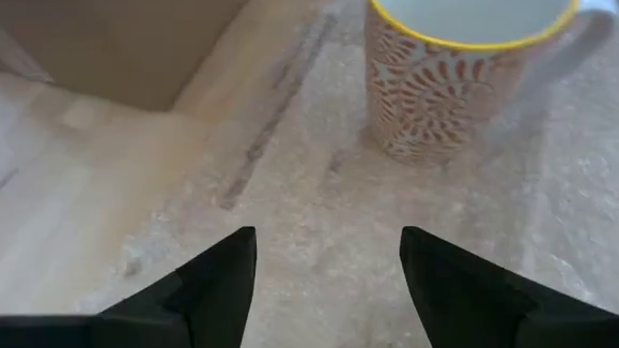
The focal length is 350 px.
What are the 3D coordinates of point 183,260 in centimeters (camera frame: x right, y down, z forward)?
(-7.6, 5.2, 20.5)

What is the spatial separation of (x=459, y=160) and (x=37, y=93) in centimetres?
33.2

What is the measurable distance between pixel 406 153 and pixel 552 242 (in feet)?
0.315

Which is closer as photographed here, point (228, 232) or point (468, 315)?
point (468, 315)

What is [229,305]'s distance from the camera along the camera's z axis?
0.253ft

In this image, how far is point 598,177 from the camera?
21.7cm

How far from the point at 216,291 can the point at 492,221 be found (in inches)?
7.40

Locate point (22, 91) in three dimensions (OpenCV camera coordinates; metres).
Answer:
(-0.239, -0.069, 0.283)

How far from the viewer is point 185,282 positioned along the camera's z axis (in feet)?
0.221

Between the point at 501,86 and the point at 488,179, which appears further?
the point at 488,179

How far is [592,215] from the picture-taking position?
0.205 metres

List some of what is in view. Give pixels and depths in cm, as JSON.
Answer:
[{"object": "orange-patterned ceramic mug", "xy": [468, 66], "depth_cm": 14.0}]

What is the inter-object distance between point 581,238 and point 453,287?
0.174 m

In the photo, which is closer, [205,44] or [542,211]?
[542,211]

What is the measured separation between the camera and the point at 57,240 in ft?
0.704

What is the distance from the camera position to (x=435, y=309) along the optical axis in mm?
85

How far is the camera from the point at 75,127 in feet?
0.852

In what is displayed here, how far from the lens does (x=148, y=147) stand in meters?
0.247
